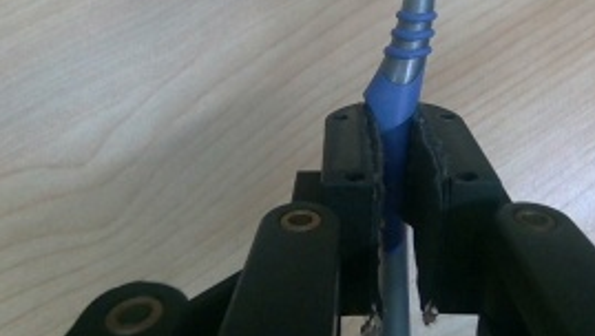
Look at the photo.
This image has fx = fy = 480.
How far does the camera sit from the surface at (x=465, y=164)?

About 82 millimetres from the camera.

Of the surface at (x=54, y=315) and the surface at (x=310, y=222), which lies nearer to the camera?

It looks like the surface at (x=310, y=222) is nearer.

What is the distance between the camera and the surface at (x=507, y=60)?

Its depth is about 186 millimetres.

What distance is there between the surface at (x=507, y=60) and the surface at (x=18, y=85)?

Close to 193 millimetres.

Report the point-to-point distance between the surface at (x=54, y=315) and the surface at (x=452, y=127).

About 166 millimetres apart.

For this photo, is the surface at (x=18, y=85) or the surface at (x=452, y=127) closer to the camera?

Should be the surface at (x=452, y=127).

